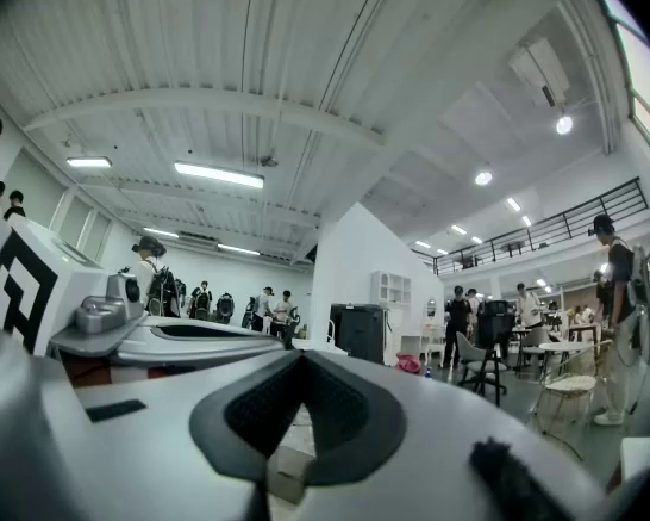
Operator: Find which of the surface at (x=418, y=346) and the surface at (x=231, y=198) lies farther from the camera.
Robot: the surface at (x=418, y=346)
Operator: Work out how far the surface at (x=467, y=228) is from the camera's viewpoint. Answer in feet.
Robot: 21.2 ft
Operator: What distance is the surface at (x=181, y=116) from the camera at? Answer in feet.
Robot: 4.0 ft
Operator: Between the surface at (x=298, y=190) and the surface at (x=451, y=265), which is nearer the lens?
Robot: the surface at (x=298, y=190)
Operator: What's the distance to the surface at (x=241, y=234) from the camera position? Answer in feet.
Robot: 14.0 ft
